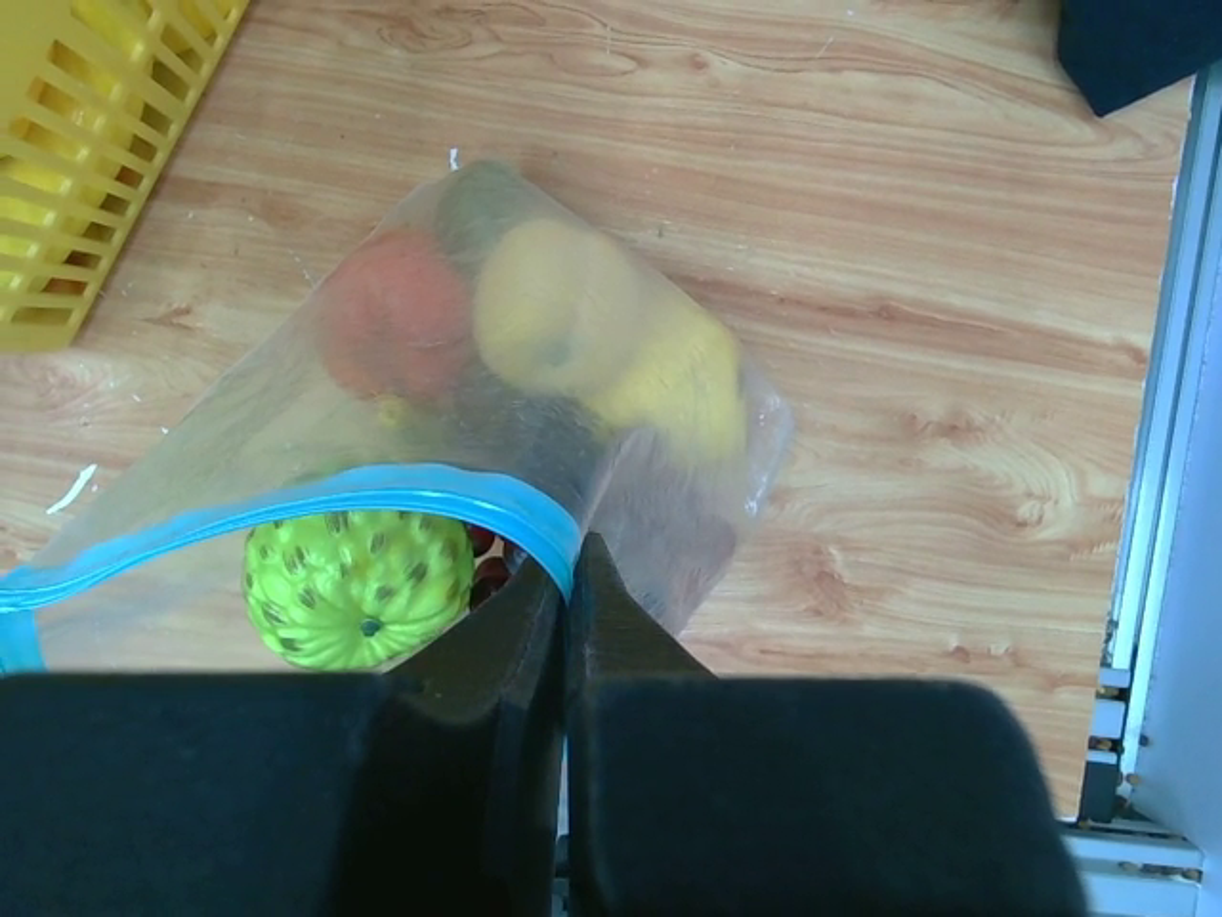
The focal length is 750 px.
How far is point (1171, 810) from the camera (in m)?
0.43
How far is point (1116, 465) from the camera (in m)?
0.40
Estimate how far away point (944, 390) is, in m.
0.39
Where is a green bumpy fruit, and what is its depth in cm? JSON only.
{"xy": [350, 591], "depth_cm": 22.4}
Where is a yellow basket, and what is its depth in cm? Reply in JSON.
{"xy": [104, 77], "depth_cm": 29.0}
